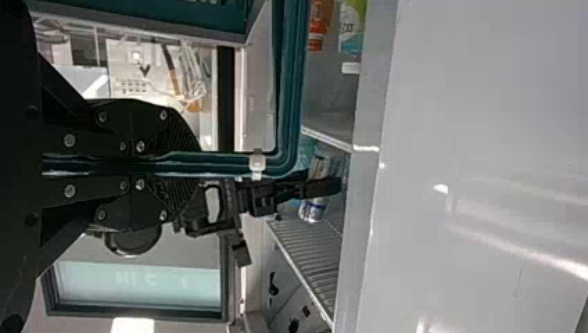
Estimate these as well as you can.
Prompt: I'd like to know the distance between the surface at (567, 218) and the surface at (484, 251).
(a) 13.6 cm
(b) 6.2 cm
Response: a

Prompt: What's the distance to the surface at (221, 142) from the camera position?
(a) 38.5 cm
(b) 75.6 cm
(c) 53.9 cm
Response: b

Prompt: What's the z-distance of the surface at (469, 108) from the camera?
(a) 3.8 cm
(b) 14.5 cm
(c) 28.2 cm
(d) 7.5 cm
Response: c

